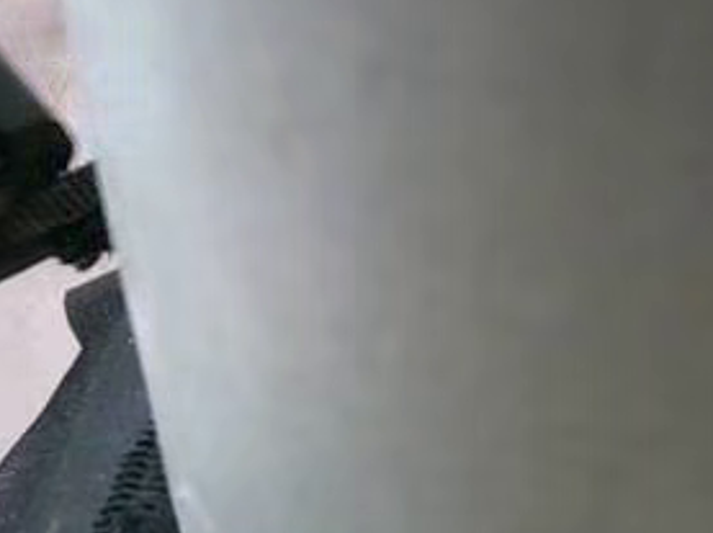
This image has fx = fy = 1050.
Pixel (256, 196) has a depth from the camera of 6 centimeters.
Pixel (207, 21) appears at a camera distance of 5 centimeters.
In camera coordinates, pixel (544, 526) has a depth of 6 centimeters.
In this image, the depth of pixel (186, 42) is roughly 5 centimeters.
